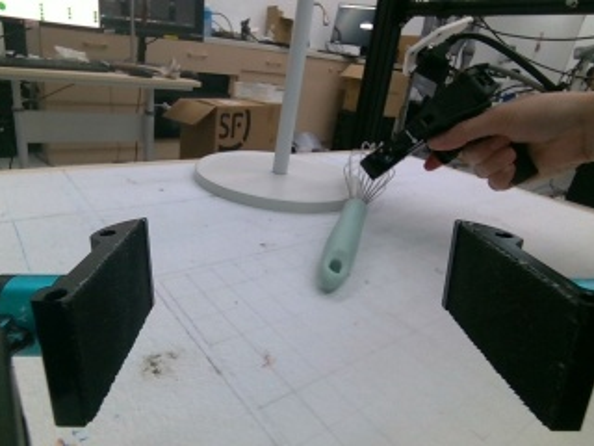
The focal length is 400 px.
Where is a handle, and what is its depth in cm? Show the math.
Position in the image: (336, 257)
Opposite edges: (327, 241), (356, 249)
Apparent size = √((356 - 327)² + (249 - 241)²) = 30 px
Physical size ≈ 2.3 cm
Depth = focal length · physical size / apparent size = 400 · 2.3 / 30 = 30.7 cm
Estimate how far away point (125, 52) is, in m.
2.315
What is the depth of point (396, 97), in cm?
325.0
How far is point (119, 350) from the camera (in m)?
0.083
